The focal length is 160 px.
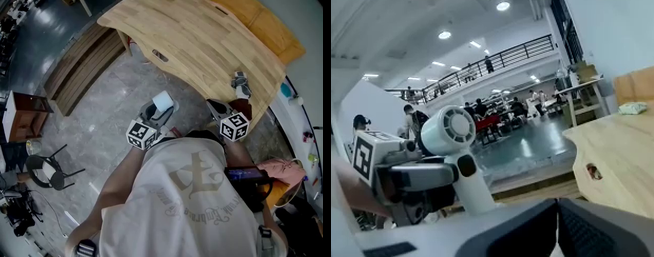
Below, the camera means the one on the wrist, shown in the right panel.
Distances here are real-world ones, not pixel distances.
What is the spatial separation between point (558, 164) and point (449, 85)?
592.1 cm

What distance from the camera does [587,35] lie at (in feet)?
6.345

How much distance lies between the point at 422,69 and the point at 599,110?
22.797ft

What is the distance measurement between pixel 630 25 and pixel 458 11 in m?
5.885

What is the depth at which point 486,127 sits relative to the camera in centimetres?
496.6

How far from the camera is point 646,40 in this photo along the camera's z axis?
0.689m

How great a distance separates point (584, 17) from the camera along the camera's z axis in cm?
174.7

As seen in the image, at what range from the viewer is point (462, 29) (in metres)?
5.766

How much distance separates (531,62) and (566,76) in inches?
166.36

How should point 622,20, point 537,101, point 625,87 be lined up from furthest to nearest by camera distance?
point 537,101 → point 625,87 → point 622,20

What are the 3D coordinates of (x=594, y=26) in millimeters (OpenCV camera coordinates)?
(1205, -1363, 1547)

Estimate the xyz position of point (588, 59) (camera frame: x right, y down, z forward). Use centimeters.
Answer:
(159.7, -125.9, 231.4)

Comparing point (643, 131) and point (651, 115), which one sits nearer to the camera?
point (643, 131)

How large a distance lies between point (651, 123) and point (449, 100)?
6842mm

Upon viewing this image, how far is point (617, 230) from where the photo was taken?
0.170ft

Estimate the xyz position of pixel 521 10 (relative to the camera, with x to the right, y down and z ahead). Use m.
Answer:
(0.747, -4.445, 5.183)

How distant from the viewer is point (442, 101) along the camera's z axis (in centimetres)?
686.3

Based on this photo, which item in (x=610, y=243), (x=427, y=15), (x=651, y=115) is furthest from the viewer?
(x=427, y=15)

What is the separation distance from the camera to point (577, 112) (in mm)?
1747

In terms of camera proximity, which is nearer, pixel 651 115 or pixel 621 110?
pixel 651 115

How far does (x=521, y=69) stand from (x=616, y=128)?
560.0 centimetres

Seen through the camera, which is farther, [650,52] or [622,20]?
[622,20]

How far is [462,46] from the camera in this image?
618.2 centimetres
